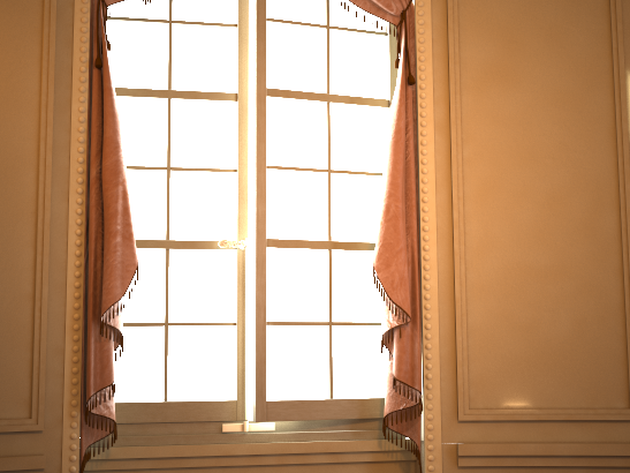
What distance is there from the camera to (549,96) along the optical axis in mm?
4100

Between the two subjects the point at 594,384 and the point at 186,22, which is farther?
the point at 186,22

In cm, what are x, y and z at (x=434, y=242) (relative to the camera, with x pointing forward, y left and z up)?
(407, -48, -2)

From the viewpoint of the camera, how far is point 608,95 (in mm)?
4057

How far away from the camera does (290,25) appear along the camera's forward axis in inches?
168

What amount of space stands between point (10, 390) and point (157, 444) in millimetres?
646

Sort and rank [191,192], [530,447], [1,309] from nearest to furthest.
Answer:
[1,309] < [530,447] < [191,192]

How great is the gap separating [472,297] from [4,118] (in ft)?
6.25

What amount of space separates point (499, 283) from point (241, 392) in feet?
3.66

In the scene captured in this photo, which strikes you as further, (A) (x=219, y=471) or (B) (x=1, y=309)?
(A) (x=219, y=471)

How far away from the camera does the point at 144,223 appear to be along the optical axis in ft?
13.6

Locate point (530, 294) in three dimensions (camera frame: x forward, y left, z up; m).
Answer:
(4.02, -0.85, -0.23)

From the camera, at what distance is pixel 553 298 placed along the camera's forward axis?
4.01 m

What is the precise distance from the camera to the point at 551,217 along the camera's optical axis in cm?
404

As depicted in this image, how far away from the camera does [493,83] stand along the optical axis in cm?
414

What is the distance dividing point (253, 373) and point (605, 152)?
1.64 meters

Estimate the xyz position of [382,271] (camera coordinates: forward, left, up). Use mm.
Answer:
(3975, -265, -136)

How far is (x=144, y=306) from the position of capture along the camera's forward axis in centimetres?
409

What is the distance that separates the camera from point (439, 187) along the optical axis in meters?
4.10

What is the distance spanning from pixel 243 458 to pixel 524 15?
2.12m

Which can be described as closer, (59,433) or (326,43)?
(59,433)

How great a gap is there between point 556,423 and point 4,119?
238 centimetres

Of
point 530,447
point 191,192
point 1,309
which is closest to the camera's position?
point 1,309
